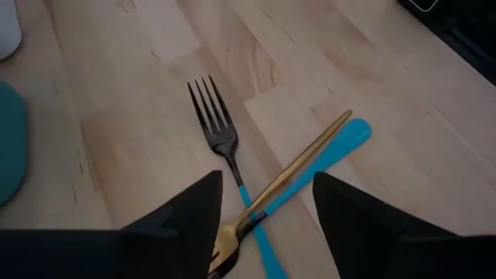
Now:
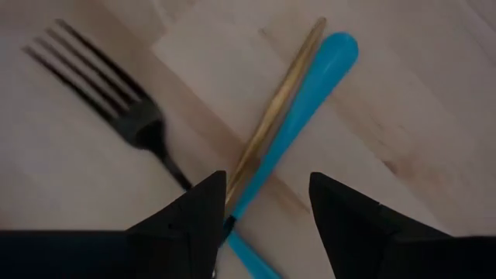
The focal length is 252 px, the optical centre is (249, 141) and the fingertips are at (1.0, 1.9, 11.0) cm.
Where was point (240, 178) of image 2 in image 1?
[275, 190]
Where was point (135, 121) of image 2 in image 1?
[219, 137]
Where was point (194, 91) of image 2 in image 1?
[261, 132]
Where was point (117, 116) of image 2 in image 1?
[211, 132]
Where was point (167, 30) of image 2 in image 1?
[256, 96]
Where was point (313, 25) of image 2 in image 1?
[343, 112]
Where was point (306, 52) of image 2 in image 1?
[336, 125]
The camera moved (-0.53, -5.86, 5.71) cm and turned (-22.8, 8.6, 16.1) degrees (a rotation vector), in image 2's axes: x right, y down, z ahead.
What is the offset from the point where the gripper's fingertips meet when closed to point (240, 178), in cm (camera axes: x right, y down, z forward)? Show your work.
In image 1: (275, 190)
Lens distortion: small
With the camera's turn undone = (275, 190) rotated by (22.8, -8.6, -16.1) degrees = (235, 86)
Disparity in y = 86 - 178 = -92 px
Pixels from centre = 86 - 141 = -55 px
Depth = (focal length · move down - pixels from centre · move ahead) / disparity = (252 · (-5.86) - (-55) · 5.71) / (-92) = (-1476.72 - (-314.05)) / (-92) = -1162.67 / (-92) = 12.6 cm
Right of the camera = (x - centre x) · depth / focal length = (240 - 249) · 12.6 / 252 = -0.4 cm
Down from the camera = (y - centre y) · depth / focal length = (178 - 141) · 12.6 / 252 = 1.8 cm
Offset = (right, down, depth) - fingertips = (-0.4, 1.8, 12.6) - (1.0, 1.9, 11.0) = (-1.4, -0.1, 1.6) cm
Between the fingers? no
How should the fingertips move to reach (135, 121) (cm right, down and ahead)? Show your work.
In image 1: (219, 137)
Lens distortion: small
With the camera's turn undone = (219, 137) rotated by (22.8, -8.6, -16.1) degrees = (160, 46)
Disparity in y = 46 - 121 = -75 px
Pixels from centre = 46 - 141 = -95 px
Depth = (focal length · move down - pixels from centre · move ahead) / disparity = (252 · (-5.86) - (-95) · 5.71) / (-75) = (-1476.72 - (-542.45)) / (-75) = -934.27 / (-75) = 12.5 cm
Right of the camera = (x - centre x) · depth / focal length = (135 - 249) · 12.5 / 252 = -5.7 cm
Down from the camera = (y - centre y) · depth / focal length = (121 - 141) · 12.5 / 252 = -1.0 cm
Offset = (right, down, depth) - fingertips = (-5.7, -1.0, 12.5) - (1.0, 1.9, 11.0) = (-6.7, -2.9, 1.5) cm
Between the fingers? no
